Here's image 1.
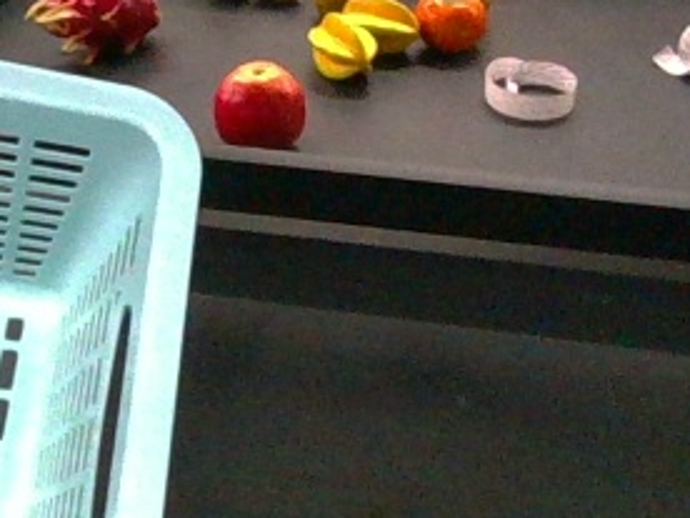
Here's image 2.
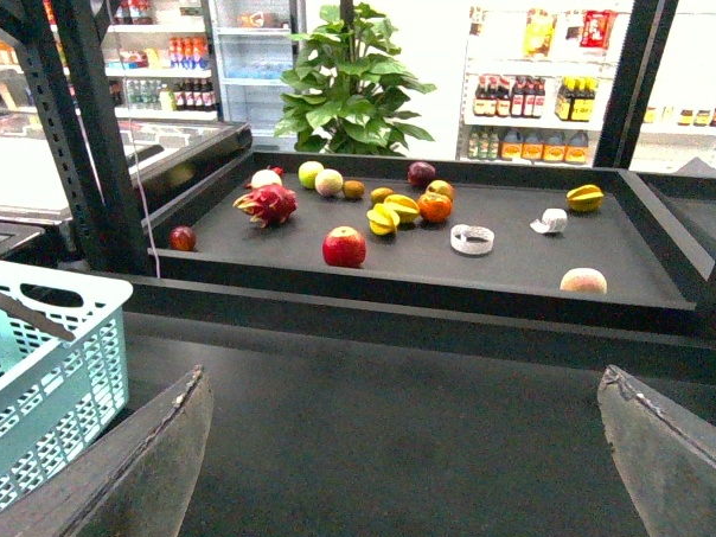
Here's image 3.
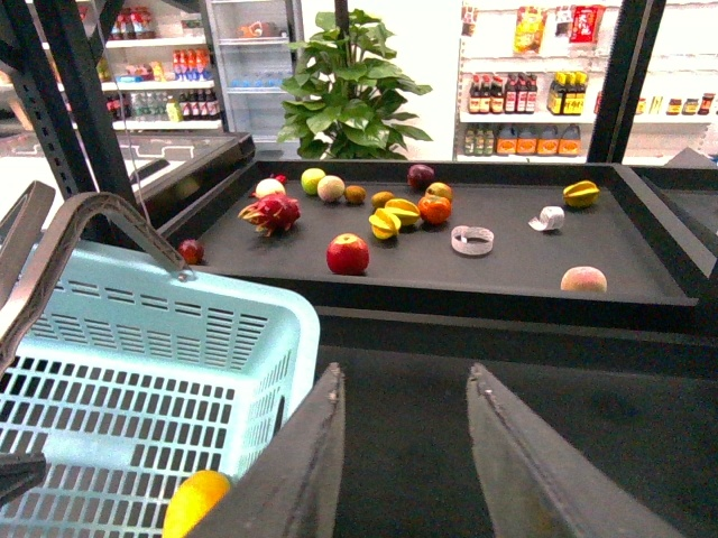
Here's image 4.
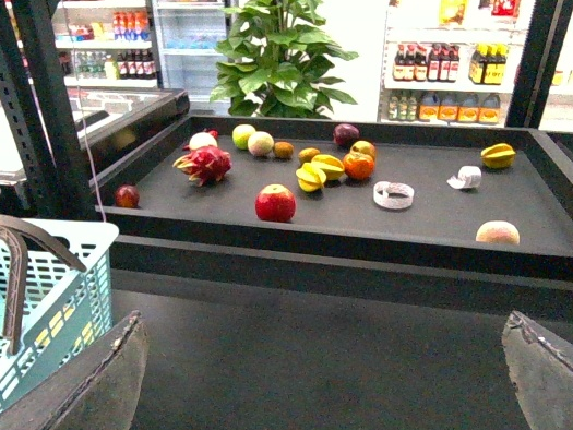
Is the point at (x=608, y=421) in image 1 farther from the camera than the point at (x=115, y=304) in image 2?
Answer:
Yes.
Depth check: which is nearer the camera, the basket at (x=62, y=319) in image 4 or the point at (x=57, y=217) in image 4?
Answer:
The basket at (x=62, y=319) in image 4.
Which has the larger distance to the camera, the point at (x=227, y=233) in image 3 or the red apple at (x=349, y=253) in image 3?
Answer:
The point at (x=227, y=233) in image 3.
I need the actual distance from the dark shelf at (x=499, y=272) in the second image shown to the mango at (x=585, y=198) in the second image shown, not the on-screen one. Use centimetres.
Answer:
Roughly 46.2 cm.
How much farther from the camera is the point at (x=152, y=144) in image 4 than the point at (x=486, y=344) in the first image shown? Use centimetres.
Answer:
53.6 cm.
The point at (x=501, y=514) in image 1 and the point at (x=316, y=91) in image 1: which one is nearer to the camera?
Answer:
The point at (x=501, y=514) in image 1.
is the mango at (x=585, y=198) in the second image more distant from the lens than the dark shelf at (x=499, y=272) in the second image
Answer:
Yes.
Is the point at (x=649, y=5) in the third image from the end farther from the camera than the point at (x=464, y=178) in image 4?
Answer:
Yes.
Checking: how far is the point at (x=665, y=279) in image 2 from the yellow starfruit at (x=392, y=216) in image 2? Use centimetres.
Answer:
Roughly 61.1 cm.
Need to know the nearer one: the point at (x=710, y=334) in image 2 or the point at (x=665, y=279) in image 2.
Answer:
The point at (x=710, y=334) in image 2.
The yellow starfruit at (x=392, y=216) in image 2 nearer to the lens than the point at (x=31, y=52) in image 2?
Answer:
No.
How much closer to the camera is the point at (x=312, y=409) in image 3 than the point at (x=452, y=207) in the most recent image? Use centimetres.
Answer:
101.4 cm.
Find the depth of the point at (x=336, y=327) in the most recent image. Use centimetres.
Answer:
Roughly 71.8 cm.
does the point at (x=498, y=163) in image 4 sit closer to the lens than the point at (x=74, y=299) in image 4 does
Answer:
No.
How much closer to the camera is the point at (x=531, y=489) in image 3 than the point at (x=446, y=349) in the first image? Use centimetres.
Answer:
70.8 cm.
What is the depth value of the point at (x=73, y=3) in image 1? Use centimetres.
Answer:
Roughly 114.2 cm.
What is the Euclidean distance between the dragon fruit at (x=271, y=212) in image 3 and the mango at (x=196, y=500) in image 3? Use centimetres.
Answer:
Roughly 81.0 cm.
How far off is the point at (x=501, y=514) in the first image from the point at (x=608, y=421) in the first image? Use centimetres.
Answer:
Roughly 11.9 cm.
